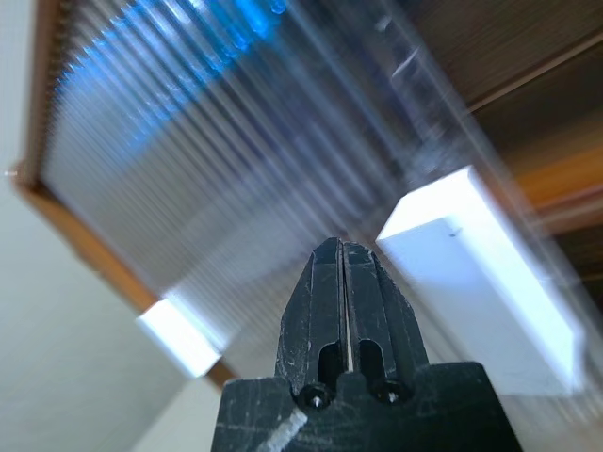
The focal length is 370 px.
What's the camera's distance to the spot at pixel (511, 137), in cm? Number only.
13.9
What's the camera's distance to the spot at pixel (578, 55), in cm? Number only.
11.7
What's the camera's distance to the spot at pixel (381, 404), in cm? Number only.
6.0
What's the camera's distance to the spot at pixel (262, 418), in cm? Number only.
6.0
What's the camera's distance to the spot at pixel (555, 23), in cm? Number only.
11.6
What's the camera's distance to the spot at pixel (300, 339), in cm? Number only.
7.6
